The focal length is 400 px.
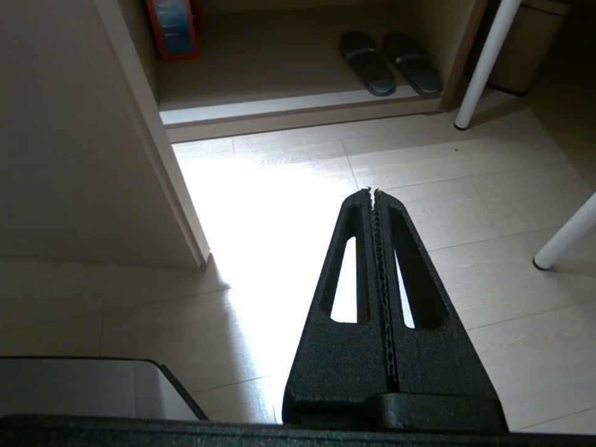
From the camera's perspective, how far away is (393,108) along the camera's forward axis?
113.7 cm

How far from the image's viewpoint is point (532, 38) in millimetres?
1073

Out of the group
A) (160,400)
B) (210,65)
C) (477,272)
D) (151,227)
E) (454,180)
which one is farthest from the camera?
(210,65)

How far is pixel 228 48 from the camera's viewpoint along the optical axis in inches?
47.69

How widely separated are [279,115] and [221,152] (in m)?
0.186

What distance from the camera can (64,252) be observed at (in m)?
0.857

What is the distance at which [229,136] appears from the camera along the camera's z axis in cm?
111.7

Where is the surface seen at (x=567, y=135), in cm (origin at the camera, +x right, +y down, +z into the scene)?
(79.0, -26.0, 109.6)

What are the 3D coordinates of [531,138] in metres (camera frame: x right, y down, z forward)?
(0.676, -0.246, 1.090)

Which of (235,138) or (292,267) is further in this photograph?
(235,138)

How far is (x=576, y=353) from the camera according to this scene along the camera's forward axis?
0.767 metres

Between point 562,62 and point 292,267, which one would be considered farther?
point 562,62

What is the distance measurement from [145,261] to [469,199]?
78.2 cm

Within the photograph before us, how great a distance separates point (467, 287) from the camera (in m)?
0.858

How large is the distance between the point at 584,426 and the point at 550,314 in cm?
22.2

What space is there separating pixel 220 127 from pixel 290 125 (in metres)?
0.194

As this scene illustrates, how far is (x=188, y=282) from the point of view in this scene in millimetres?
882

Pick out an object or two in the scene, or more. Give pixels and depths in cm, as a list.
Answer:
- floor [492,185]: 100.6 cm
